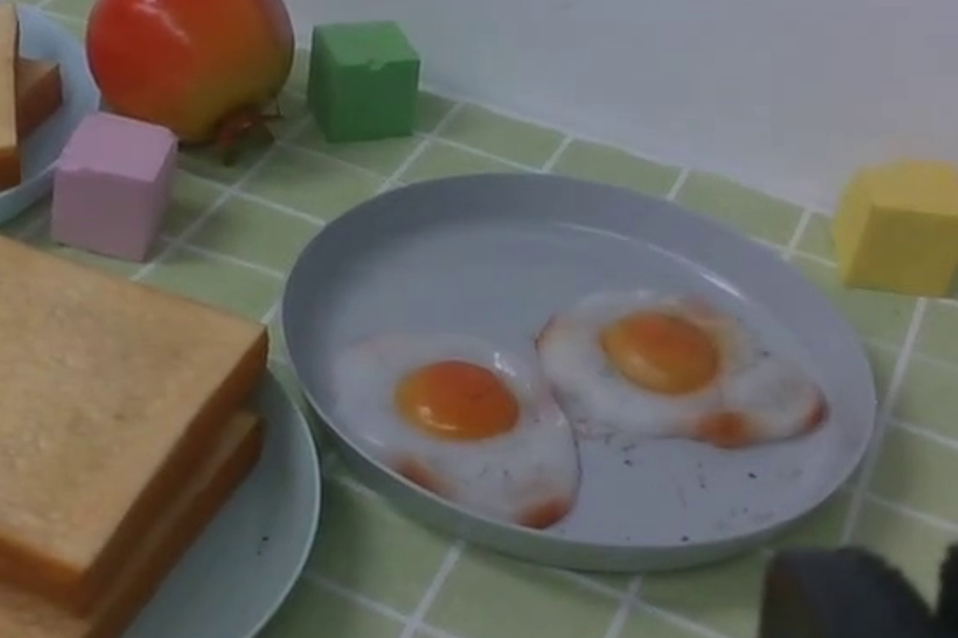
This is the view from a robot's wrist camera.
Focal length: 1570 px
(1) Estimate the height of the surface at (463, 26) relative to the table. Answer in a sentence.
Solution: The surface at (463, 26) is 27 mm above the table.
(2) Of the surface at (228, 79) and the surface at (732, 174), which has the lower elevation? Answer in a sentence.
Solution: The one that's lower is the surface at (732, 174).
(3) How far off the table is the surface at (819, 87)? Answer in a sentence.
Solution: Relative to the table, the height of the surface at (819, 87) is 46 mm.
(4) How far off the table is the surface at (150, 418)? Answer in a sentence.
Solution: The surface at (150, 418) is 43 mm above the table.
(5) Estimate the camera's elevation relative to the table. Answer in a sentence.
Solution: The camera is 324 mm above the table.
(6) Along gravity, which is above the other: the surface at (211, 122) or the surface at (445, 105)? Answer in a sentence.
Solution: The one that's higher is the surface at (211, 122).
